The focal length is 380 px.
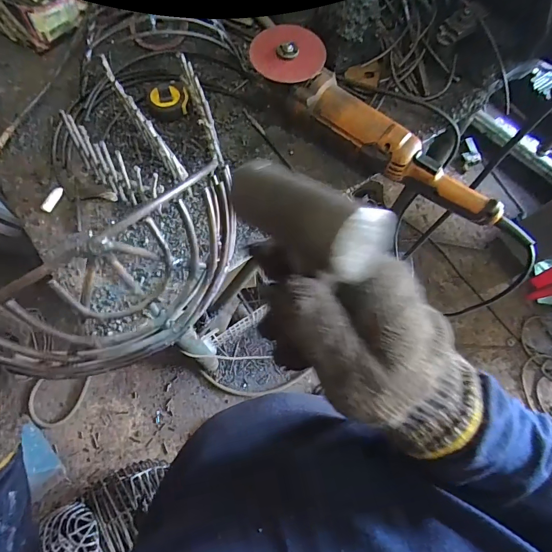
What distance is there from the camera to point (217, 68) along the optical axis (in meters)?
0.600

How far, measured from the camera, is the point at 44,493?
115.8 cm

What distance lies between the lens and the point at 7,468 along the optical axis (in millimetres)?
252

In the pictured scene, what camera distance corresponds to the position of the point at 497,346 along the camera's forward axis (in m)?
1.350

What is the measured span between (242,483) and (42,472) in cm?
122.2

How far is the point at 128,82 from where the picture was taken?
58.1 cm

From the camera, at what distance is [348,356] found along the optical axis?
182 mm

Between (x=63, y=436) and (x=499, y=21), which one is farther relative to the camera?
(x=63, y=436)

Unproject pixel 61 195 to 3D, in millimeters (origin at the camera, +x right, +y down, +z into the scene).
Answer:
(-287, -108, 504)

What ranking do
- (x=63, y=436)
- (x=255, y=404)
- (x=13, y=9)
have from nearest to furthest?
(x=255, y=404) < (x=13, y=9) < (x=63, y=436)

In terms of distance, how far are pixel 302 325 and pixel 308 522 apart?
0.145 metres

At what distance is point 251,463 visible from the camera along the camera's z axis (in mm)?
276

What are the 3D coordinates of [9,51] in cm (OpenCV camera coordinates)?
(-42.3, -35.6, 59.9)

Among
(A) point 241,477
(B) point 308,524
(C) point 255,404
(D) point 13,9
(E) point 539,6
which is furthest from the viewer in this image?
(D) point 13,9

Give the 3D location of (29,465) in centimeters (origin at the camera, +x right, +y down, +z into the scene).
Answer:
(-75.6, 58.1, 115.6)

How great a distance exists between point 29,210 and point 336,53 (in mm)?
490

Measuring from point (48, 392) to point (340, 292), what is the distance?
1.391 m

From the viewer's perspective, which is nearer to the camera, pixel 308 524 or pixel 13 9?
pixel 308 524

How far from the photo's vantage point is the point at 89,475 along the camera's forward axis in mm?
1194

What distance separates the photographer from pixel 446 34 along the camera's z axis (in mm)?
557

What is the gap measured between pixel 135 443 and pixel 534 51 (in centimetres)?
138.7

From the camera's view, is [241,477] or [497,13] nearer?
[241,477]

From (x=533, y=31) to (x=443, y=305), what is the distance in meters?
1.017
